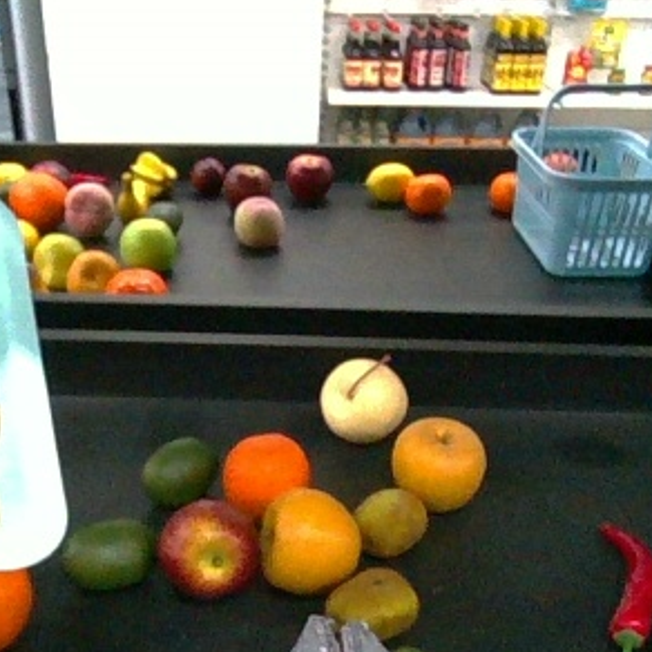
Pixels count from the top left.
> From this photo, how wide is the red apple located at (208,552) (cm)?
7.9 centimetres
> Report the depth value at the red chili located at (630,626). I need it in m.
0.675 metres
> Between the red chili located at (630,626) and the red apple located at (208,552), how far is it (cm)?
32.7 centimetres
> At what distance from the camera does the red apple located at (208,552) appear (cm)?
68.7 centimetres
